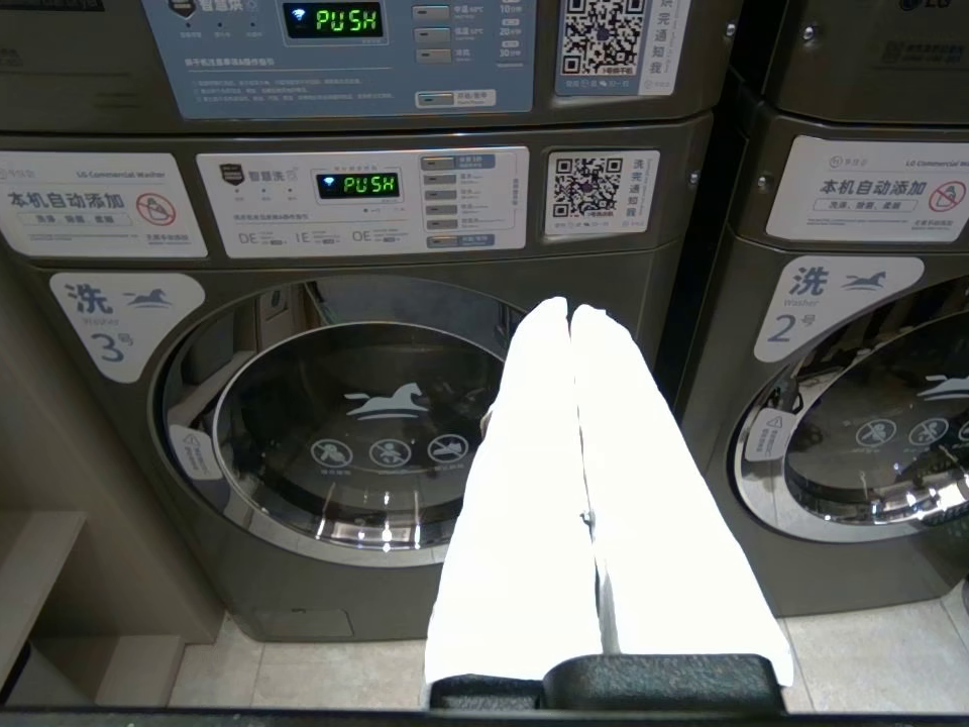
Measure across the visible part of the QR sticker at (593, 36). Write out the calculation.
Real size: about 6.1 cm
Edge pixels: (563, 36), (640, 38)
Apparent size = sqrt((640 - 563)^2 + (38 - 36)^2) = 77 px
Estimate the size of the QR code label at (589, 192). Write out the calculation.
Real size: about 10.0 cm
Edge pixels: (547, 192), (653, 192)
Apparent size = 653 - 547 = 106 px
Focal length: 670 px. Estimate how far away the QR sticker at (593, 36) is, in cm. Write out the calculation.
Depth = focal length * real size / apparent size = 670 * 6.1 / 77 = 53.1 cm
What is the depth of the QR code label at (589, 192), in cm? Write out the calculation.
Depth = focal length * real size / apparent size = 670 * 10.0 / 106 = 63.2 cm
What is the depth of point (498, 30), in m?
0.499
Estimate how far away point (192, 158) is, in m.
0.548
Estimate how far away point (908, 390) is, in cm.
85.1
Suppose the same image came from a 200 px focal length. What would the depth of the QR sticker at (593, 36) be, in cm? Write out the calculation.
Depth = focal length * real size / apparent size = 200 * 6.1 / 77 = 15.8 cm
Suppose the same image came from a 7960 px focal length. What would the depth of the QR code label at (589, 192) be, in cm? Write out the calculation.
Depth = focal length * real size / apparent size = 7960 * 10.0 / 106 = 750.9 cm
